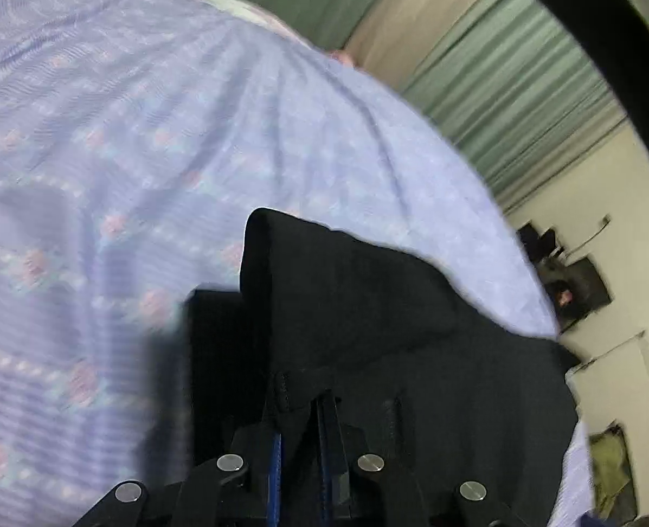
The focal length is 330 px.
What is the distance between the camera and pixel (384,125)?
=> 651 millimeters
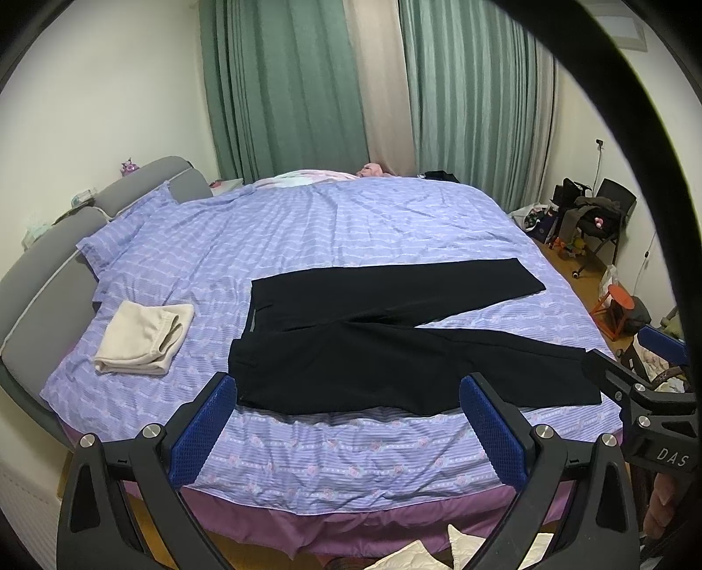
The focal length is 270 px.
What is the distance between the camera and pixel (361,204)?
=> 1229 millimeters
